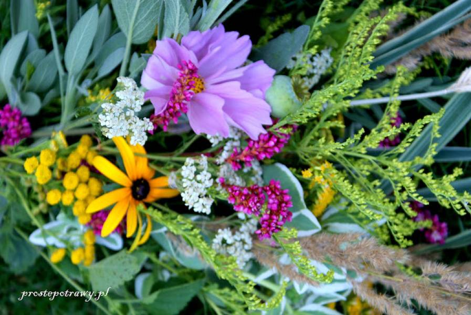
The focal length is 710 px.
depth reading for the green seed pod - 44.3cm
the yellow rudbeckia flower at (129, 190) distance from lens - 47.1cm
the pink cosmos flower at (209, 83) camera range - 44.3cm
